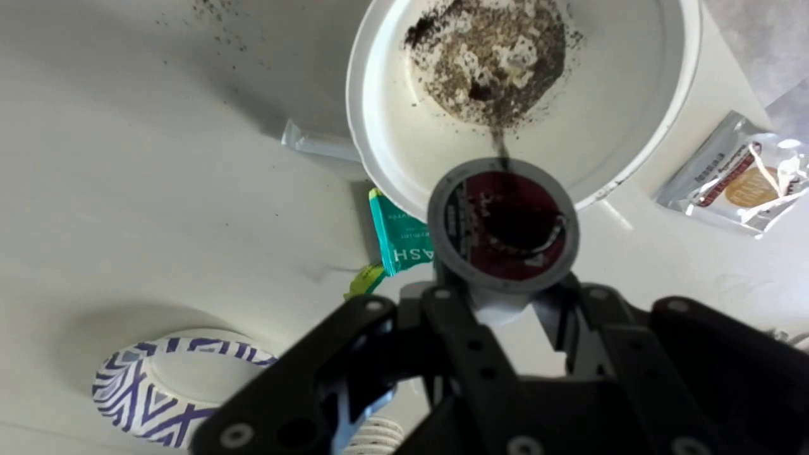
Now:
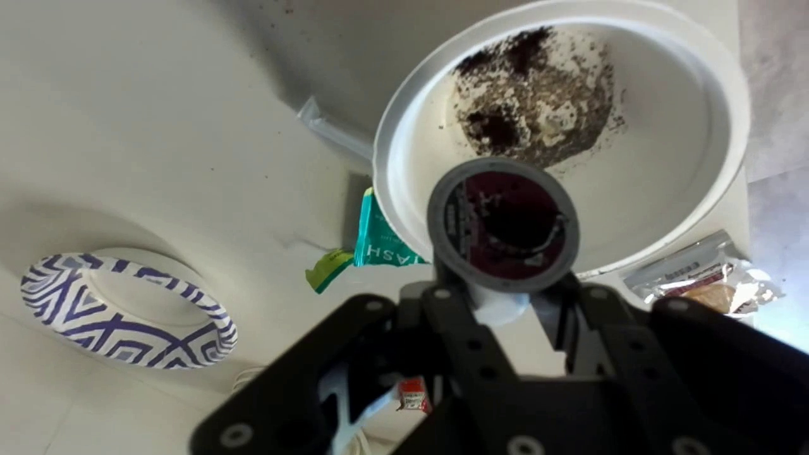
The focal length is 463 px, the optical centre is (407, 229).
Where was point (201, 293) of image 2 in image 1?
[254, 349]
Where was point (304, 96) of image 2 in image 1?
[283, 122]
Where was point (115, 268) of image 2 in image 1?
[169, 348]
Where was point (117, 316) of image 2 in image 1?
[190, 406]
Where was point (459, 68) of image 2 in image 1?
[407, 41]
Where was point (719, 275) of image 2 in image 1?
[750, 158]
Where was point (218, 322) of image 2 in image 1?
hidden
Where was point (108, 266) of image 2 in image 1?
[162, 348]
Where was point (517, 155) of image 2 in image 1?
[493, 107]
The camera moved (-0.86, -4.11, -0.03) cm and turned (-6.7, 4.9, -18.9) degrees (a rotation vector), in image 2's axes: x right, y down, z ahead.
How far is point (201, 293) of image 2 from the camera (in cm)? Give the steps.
Same point in image 1: (254, 349)
Lens distortion: small
Corrected for the turn = (254, 349) rotated by (6.7, -4.9, 18.9) degrees = (190, 234)
Shift in y = 234 - 293 = -59 px
Pixels from centre = 234 - 229 = 5 px
Depth = (focal length * move down - pixels from centre * move ahead) / shift = (463 * (-4.11) - 5 * (-0.03)) / (-59) = (-1902.93 - (-0.15)) / (-59) = -1902.78 / (-59) = 32.3 cm
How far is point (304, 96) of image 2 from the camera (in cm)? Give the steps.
Same point in image 1: (283, 122)
Lens distortion: small
Corrected for the turn = (283, 122) rotated by (6.7, -4.9, 18.9) degrees = (288, 17)
Shift in y = 17 - 96 = -79 px
Pixels from centre = 17 - 229 = -212 px
Depth = (focal length * move down - pixels from centre * move ahead) / shift = (463 * (-4.11) - (-212) * (-0.03)) / (-79) = (-1902.93 - 6.36) / (-79) = -1909.29 / (-79) = 24.2 cm
